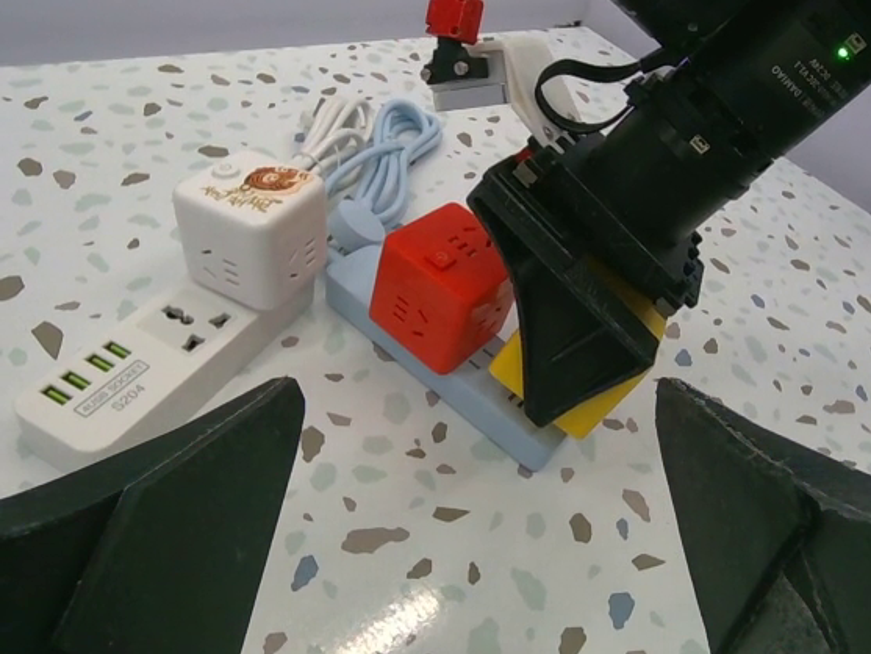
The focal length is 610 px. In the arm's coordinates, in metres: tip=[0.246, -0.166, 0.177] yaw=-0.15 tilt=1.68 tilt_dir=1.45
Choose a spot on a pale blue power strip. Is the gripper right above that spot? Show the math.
Pale blue power strip: pixel (469, 407)
Spot straight below the gripper: (390, 635)
Error right in the image: about 0.027 m
Error up in the image: about 0.114 m
Image right, in the arm's axes = (cos(yaw), sin(yaw)) = (cos(-0.15), sin(-0.15)) = (0.989, -0.149)
Image up, in the arm's axes = (-sin(yaw), cos(yaw)) = (0.149, 0.989)
Move = error right * image right + error up * image up = 0.027 * (0.989, -0.149) + 0.114 * (0.149, 0.989) = (0.044, 0.109) m
Target = tip + move = (0.246, -0.166) + (0.044, 0.109) = (0.290, -0.057) m
Distance to move = sqrt(0.044^2 + 0.109^2) = 0.118 m
Lined up (within 0.02 m)? 0.118 >= 0.02, so no
